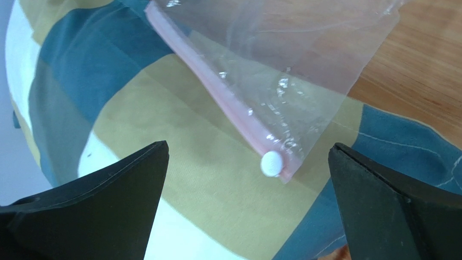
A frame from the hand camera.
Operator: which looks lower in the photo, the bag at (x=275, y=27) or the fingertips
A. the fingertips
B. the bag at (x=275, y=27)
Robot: A.
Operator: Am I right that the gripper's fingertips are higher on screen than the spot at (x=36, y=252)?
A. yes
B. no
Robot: A.
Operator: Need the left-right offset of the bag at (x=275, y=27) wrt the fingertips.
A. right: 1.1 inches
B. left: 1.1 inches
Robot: A.
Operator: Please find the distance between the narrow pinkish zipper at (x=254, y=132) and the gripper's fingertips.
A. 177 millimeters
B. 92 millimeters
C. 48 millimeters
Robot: C.
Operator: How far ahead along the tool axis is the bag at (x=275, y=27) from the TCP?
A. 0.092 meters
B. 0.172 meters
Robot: B.
